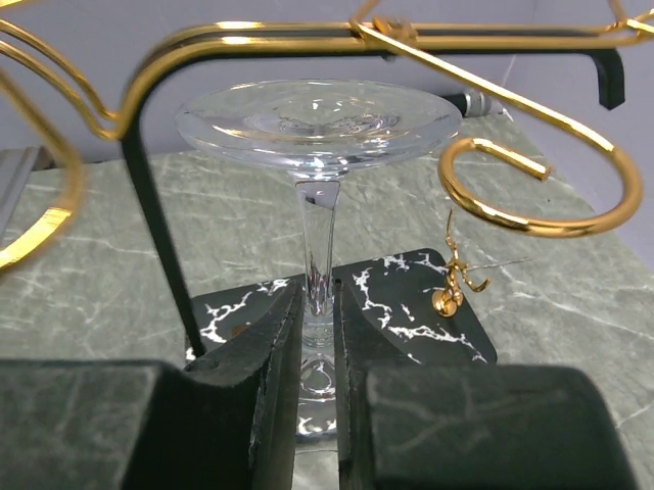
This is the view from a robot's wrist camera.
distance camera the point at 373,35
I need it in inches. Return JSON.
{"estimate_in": 6.8}

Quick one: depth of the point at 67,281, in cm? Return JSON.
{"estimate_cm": 42.2}

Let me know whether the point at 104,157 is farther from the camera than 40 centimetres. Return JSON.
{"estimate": true}

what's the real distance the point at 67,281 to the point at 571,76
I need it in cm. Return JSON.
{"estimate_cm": 65.3}

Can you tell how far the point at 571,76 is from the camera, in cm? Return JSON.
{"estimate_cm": 51.9}

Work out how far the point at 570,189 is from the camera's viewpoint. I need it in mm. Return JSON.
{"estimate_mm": 524}

